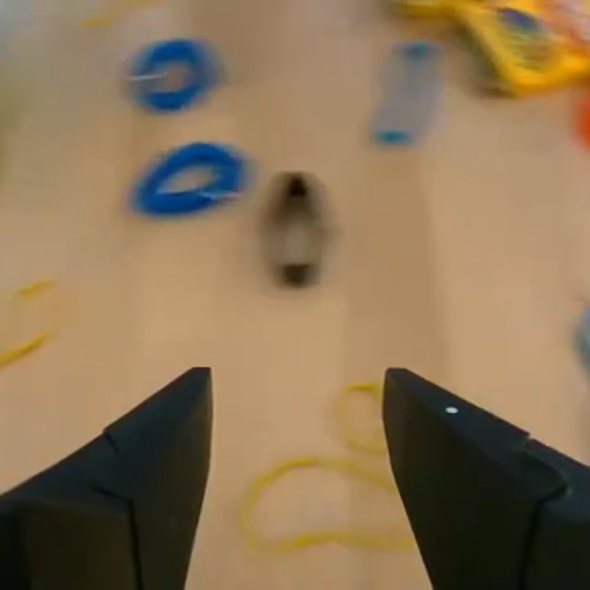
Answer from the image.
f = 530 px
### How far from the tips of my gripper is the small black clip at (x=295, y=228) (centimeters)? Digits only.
16

